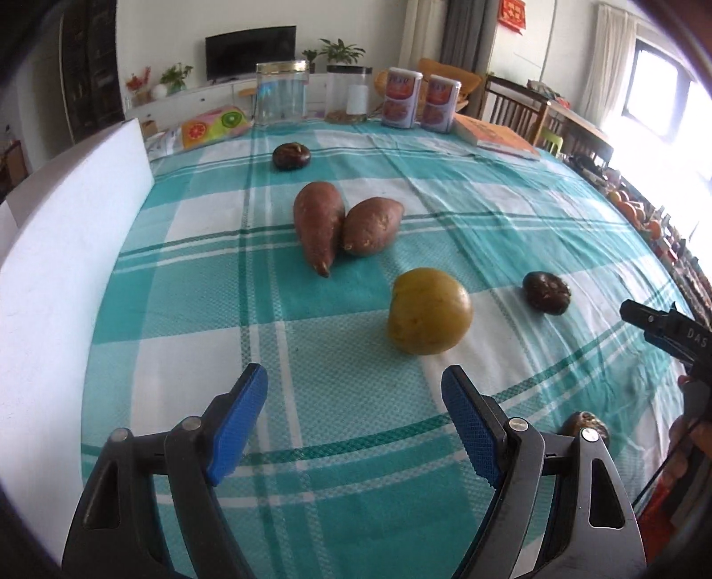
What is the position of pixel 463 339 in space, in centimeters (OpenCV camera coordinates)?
(7.2, 2.9, 16.7)

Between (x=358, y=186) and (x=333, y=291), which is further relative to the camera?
(x=358, y=186)

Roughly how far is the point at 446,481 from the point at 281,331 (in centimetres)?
12.7

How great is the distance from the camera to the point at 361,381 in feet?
0.478

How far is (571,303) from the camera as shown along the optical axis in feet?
0.649

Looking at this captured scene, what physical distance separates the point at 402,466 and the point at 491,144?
558mm

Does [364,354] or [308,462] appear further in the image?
[364,354]

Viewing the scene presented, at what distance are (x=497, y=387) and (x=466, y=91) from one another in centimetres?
241.2

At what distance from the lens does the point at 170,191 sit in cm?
26.1

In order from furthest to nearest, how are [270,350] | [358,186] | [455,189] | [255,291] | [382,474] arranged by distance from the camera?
[455,189]
[358,186]
[255,291]
[270,350]
[382,474]

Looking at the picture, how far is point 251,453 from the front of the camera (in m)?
0.114

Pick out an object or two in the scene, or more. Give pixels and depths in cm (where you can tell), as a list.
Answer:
- white box wall (58, 276)
- book (496, 136): 45.8 cm
- yellow fruit (430, 311): 13.0 cm
- glass jar (281, 94)
- checked cloth (312, 401): 13.7 cm

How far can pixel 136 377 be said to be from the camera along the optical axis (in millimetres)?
127

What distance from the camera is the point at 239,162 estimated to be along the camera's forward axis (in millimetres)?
309

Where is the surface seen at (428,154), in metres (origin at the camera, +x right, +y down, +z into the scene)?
(0.118, -0.216, 0.373)

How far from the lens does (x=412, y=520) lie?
0.097 metres

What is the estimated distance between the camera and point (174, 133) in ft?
1.054

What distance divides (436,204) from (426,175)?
0.074m
